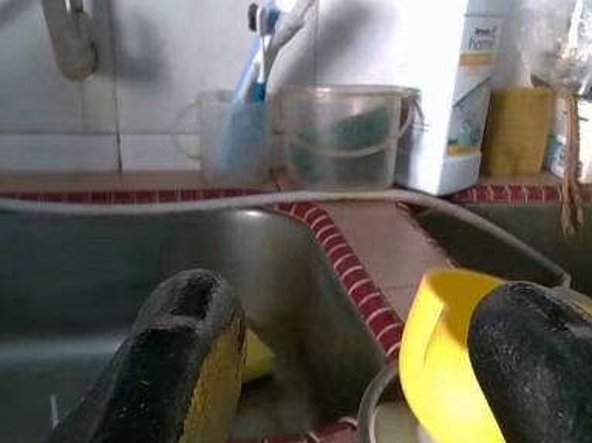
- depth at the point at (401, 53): 22.7 inches
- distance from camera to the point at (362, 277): 16.4 inches
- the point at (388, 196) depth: 21.6 inches
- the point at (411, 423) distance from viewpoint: 8.9 inches
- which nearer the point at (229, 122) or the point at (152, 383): the point at (152, 383)
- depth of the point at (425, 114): 21.9 inches
